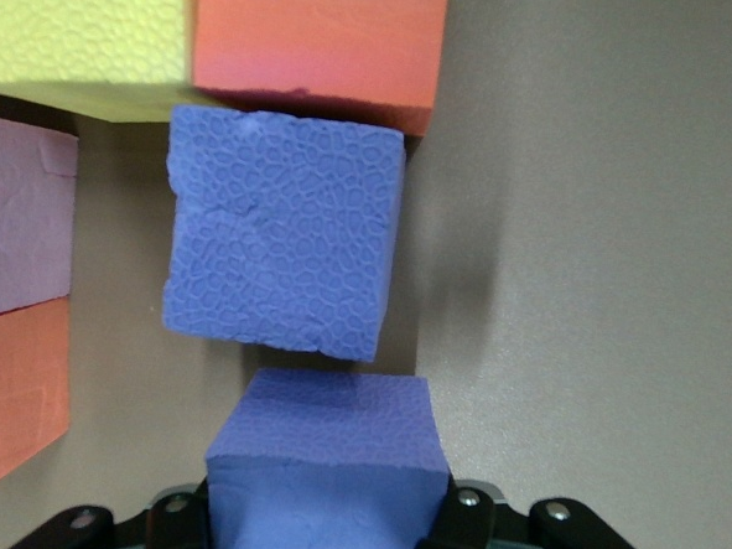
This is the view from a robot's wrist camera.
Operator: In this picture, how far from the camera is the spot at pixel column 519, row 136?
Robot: I'd estimate 170 mm.
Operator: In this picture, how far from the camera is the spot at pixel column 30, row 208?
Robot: I'd estimate 165 mm.
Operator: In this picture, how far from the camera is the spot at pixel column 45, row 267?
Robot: I'd estimate 177 mm.
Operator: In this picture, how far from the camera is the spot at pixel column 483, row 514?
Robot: I'd estimate 101 mm.
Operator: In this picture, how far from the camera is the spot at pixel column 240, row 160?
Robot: I'd estimate 122 mm.
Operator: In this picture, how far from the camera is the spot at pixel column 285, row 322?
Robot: I'd estimate 125 mm.
